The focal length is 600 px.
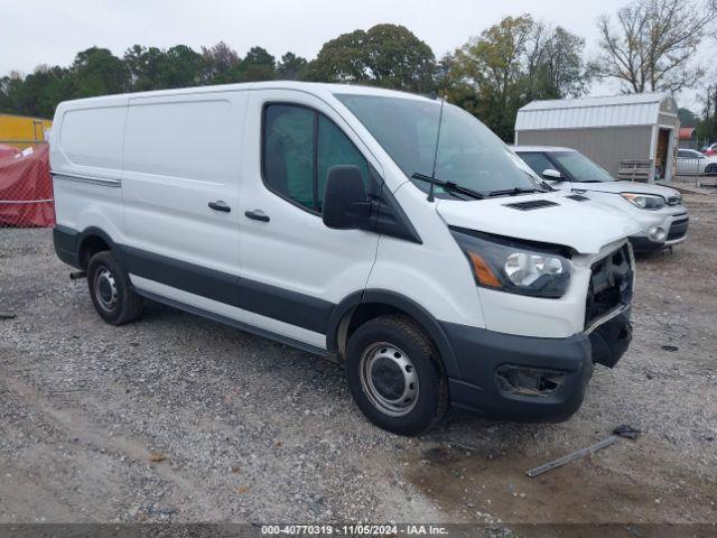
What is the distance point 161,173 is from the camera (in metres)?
5.04

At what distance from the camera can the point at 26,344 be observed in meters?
5.51

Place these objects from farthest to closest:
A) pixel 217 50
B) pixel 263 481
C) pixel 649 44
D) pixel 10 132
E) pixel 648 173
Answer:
pixel 217 50
pixel 649 44
pixel 10 132
pixel 648 173
pixel 263 481

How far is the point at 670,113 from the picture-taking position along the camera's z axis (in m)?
23.2

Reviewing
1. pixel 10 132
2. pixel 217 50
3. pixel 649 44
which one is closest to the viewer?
pixel 10 132

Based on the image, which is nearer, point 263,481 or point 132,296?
point 263,481

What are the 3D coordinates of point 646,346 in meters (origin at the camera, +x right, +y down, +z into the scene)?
(2.70, 0.73, 5.64)

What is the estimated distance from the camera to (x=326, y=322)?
13.2 feet

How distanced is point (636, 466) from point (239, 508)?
2329 mm

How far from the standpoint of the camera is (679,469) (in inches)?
141

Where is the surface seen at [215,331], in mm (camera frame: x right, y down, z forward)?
(-1394, 607, 5887)

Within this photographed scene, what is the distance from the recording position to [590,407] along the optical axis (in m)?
4.35

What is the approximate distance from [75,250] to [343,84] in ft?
11.6

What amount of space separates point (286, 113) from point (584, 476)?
9.82 ft

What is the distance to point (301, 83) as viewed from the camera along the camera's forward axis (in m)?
4.12

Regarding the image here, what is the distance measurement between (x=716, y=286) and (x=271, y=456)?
683 centimetres

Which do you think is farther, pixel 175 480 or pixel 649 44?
pixel 649 44

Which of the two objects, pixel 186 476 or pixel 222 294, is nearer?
pixel 186 476

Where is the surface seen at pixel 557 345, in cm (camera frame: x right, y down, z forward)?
(107, 41, 326)

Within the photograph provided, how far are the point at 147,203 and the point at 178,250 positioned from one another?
555mm

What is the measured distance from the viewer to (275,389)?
4.57m

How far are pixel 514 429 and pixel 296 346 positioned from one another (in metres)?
1.61

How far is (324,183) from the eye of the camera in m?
3.94
